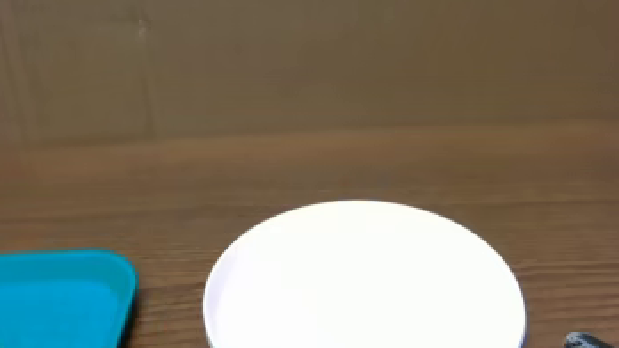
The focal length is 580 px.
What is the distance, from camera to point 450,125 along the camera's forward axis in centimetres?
62.2

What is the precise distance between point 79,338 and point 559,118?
51.3 centimetres

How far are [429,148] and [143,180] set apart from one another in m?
0.280

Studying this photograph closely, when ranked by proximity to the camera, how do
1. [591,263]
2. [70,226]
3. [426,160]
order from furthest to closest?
[426,160]
[70,226]
[591,263]

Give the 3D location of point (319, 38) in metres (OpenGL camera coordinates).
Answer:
(0.009, 0.138, -0.580)

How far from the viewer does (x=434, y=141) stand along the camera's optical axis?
589 mm

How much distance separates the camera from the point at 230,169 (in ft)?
1.825

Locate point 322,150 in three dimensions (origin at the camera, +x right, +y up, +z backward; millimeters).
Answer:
(13, 25, -586)

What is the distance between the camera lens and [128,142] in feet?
2.056

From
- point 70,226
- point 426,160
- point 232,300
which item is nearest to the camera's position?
point 232,300

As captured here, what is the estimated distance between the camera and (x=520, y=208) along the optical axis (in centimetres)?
47.1

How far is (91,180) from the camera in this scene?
1.815 ft

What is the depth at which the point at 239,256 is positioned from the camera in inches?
14.92

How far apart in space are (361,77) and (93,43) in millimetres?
282

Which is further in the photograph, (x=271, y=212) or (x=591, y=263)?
(x=271, y=212)

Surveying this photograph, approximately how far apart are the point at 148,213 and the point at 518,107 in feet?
1.291

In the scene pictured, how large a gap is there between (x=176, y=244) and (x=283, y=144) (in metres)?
0.189

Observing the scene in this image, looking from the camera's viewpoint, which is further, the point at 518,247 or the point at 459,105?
the point at 459,105

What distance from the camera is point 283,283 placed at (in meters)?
0.378

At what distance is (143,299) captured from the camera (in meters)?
0.393

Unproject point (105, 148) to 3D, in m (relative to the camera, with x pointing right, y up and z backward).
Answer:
(-0.222, 0.028, -0.616)

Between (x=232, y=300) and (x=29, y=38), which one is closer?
(x=232, y=300)

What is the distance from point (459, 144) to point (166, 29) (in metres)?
0.317
